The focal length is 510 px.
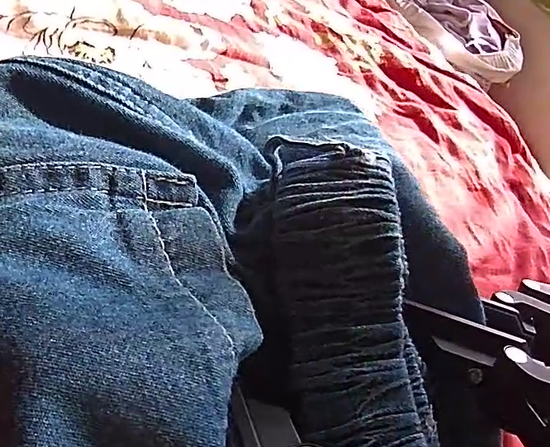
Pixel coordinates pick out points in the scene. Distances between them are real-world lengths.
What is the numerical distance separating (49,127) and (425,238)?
0.383ft

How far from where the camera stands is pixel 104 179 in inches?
4.16

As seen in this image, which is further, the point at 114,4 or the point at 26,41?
the point at 114,4

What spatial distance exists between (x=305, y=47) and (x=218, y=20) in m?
0.094

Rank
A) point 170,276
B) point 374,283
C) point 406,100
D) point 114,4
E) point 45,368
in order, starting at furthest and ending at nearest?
point 406,100, point 114,4, point 374,283, point 170,276, point 45,368

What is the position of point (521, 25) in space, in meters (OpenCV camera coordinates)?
(0.994, -0.733, 1.690)

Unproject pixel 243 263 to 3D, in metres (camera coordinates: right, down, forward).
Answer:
(-0.007, 0.009, 0.119)

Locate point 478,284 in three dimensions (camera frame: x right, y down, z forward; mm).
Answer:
(138, 38, 319)

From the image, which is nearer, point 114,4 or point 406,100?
point 114,4

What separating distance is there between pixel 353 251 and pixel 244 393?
4.3 centimetres

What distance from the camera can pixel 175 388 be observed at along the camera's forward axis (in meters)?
0.081

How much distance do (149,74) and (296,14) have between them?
0.232 metres

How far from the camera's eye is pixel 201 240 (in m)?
0.109

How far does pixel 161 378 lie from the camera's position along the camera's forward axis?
81 mm

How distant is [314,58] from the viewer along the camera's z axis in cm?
41.9

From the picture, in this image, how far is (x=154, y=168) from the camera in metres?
0.116

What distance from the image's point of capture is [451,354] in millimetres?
137

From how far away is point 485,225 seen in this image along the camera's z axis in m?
0.372

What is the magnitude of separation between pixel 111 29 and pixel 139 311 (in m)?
0.247

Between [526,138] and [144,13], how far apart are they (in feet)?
5.539

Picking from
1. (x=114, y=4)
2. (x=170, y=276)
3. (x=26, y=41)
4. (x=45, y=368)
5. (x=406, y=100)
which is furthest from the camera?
(x=406, y=100)

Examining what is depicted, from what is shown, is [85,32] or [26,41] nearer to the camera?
[26,41]

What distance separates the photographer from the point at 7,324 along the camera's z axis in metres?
0.076
